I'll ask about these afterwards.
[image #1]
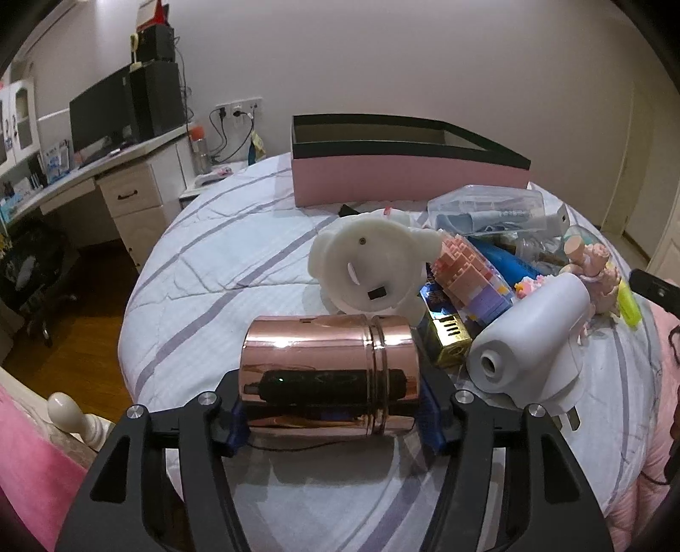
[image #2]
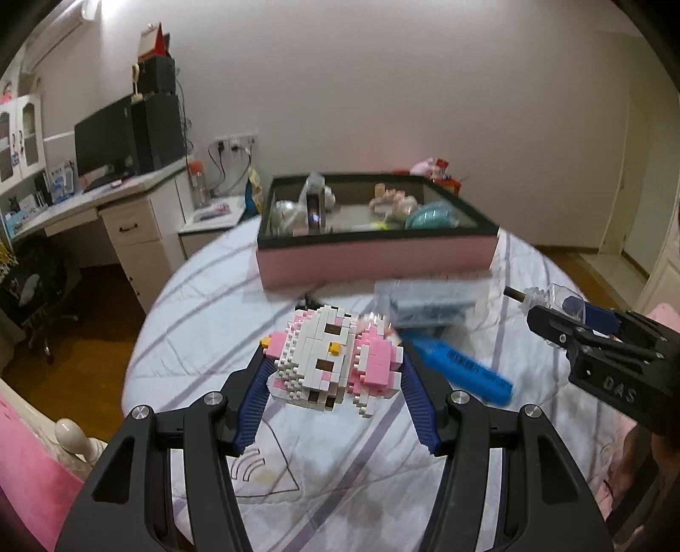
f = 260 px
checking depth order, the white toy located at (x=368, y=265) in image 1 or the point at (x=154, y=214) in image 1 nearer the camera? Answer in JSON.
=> {"answer": "white toy located at (x=368, y=265) in image 1"}
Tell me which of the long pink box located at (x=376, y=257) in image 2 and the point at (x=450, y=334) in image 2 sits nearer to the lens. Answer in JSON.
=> {"answer": "point at (x=450, y=334) in image 2"}
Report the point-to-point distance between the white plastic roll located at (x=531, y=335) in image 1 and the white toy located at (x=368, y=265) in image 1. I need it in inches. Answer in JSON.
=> {"answer_in": 2.7}
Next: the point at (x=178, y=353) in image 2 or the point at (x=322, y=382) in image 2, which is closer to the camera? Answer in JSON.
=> {"answer": "point at (x=322, y=382) in image 2"}
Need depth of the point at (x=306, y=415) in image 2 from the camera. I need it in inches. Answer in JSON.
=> {"answer_in": 6.0}
